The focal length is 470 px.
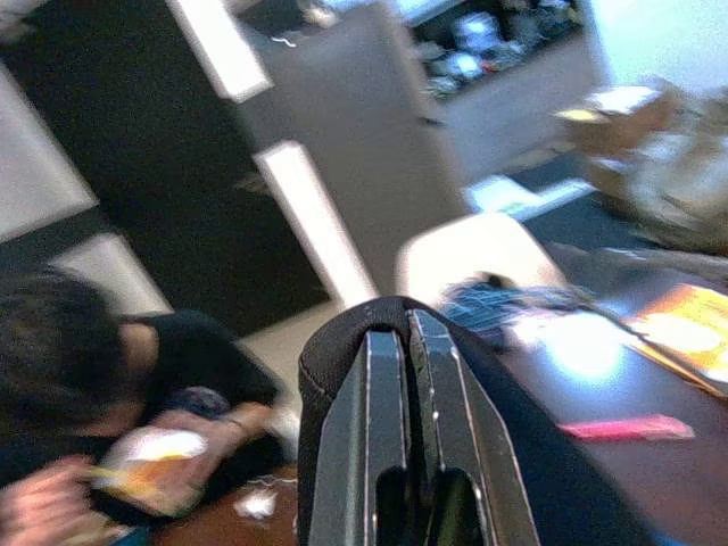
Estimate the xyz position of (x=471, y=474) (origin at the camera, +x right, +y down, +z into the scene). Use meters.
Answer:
(0.014, 0.027, 0.062)

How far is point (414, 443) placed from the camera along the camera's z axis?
0.077 m

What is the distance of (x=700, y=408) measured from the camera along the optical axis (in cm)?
43.8

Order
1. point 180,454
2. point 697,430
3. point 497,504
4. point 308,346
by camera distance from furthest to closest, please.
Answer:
point 180,454
point 697,430
point 308,346
point 497,504

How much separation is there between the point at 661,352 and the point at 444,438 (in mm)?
563

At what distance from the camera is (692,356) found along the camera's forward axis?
19.48 inches

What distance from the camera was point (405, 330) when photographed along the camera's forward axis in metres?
0.098

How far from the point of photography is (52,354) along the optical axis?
20.67 inches

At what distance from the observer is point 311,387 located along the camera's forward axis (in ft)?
0.348

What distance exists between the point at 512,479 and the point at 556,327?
2.106ft

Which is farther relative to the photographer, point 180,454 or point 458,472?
point 180,454

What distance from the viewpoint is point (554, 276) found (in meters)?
0.885

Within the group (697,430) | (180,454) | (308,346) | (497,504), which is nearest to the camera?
(497,504)

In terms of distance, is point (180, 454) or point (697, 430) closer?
point (697, 430)

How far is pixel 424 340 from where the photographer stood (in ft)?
0.289

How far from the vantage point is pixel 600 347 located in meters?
0.575

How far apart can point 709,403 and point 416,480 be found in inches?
19.59

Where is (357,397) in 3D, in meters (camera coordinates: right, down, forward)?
(-0.001, 0.020, 0.074)

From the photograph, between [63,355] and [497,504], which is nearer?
[497,504]

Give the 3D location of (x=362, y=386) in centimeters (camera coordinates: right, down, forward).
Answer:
(-0.1, 1.9, 7.6)

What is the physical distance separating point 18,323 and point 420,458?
1.954ft

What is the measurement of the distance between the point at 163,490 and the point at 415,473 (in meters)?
0.589

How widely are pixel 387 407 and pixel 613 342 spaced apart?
587 millimetres
